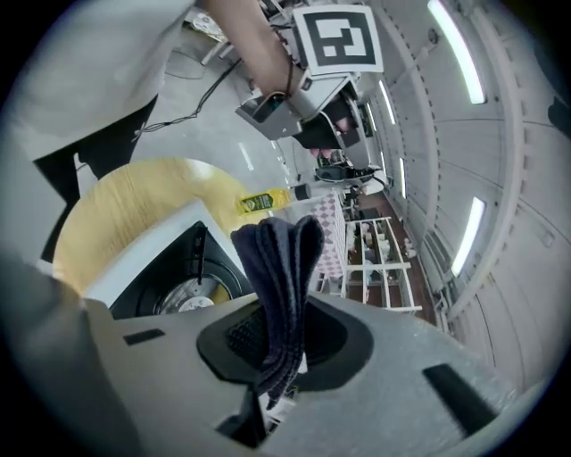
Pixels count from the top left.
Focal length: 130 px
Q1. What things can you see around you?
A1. I can see a folded dark cloth, a yellow bottle, a round wooden table, a white shelf, a person's arm, a black-and-white square marker and ceiling lights.

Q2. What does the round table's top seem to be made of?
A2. It seems to be made of light-coloured wood or a wood-look material.

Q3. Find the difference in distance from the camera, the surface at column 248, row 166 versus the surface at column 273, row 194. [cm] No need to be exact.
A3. Approximately 114 centimeters.

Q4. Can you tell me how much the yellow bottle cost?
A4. No, I can't tell its price from what I see.

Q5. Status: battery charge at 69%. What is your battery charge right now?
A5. It's at 69%.

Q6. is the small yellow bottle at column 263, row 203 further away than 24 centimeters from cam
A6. yep

